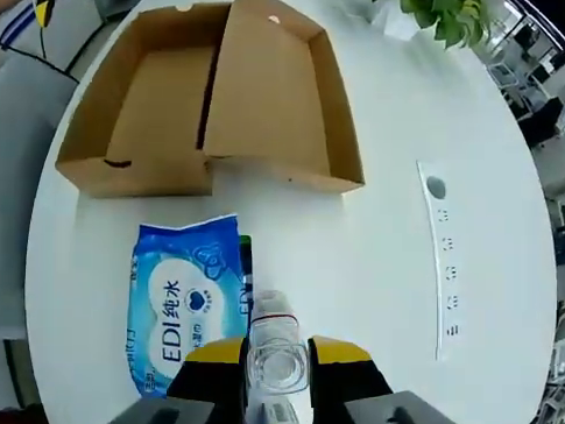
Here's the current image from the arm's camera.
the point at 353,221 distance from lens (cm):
27.8
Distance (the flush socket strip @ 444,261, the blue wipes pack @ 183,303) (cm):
32.6
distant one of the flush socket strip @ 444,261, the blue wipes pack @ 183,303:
flush socket strip
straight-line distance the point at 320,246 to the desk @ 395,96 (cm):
31.1
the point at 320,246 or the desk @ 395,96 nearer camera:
point at 320,246
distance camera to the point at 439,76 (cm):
44.2
